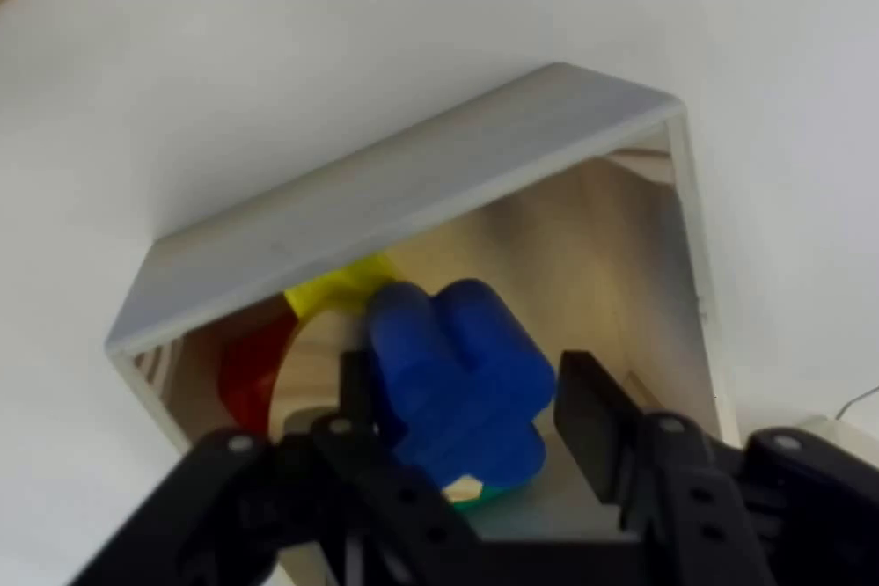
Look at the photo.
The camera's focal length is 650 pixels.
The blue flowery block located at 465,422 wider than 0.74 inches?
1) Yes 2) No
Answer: 1
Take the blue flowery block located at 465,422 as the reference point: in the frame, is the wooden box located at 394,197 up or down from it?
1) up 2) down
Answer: 1
